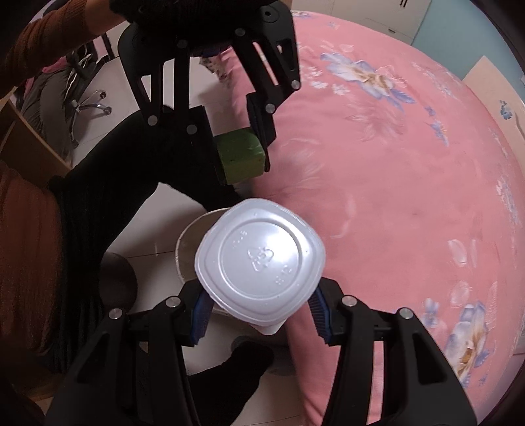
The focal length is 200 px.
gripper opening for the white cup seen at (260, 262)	4.6 cm
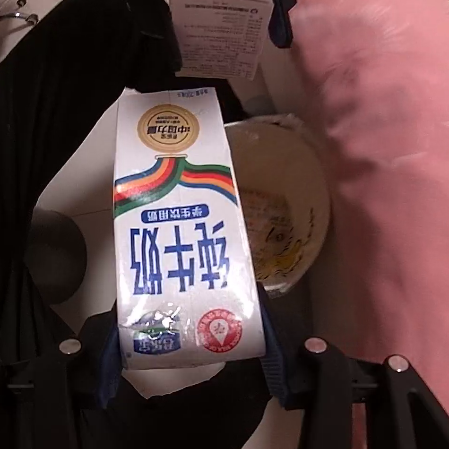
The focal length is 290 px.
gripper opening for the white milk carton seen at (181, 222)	4.6 cm
